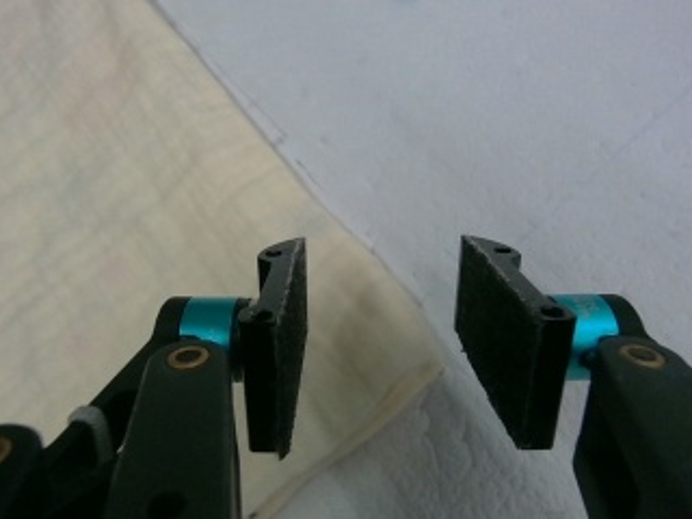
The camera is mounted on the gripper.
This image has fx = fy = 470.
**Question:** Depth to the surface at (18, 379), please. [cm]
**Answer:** ~14.2cm.

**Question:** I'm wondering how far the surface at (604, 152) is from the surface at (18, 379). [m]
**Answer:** ~0.185m.

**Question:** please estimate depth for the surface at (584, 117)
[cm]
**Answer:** ~13.6cm.

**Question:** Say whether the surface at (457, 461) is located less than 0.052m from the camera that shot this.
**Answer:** No.

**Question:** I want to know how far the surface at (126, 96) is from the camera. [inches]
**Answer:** ~6.9in.

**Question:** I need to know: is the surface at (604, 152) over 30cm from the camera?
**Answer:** No.

